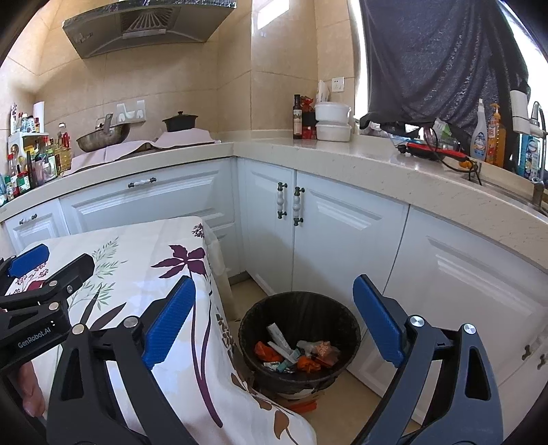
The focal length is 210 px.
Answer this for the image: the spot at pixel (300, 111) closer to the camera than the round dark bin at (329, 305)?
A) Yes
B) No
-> B) No
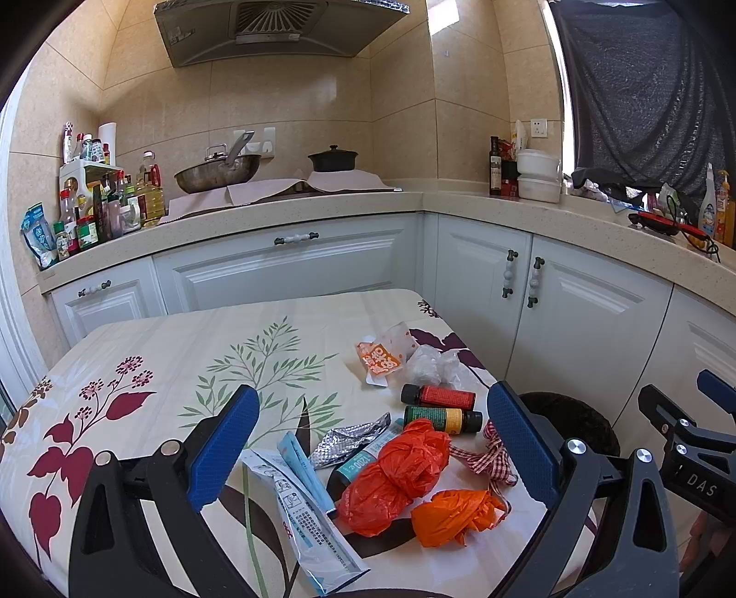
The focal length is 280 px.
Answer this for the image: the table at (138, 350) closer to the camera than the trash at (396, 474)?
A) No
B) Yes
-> A) No
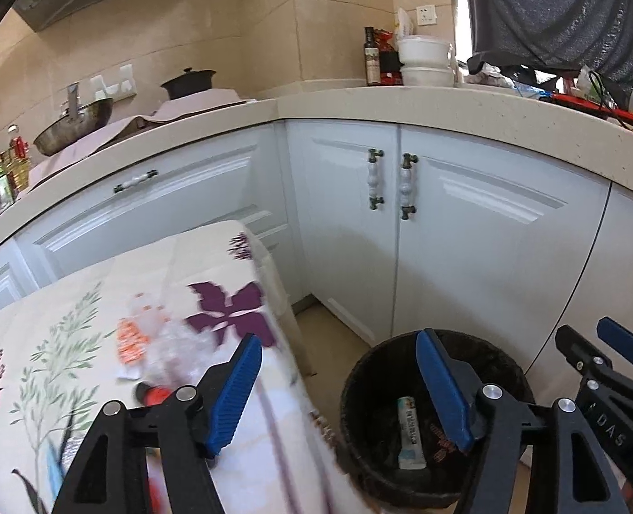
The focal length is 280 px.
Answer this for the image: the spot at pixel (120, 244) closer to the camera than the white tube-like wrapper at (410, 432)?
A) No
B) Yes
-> A) No
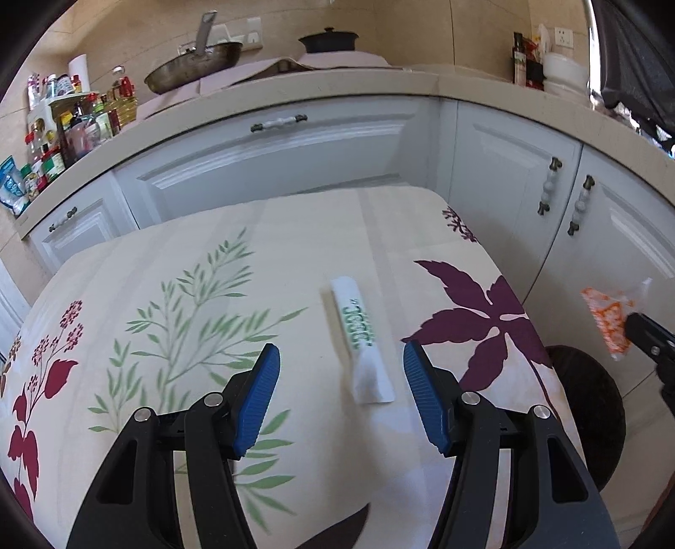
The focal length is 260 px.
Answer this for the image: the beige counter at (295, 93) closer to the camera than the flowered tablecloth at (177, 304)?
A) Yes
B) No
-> B) No
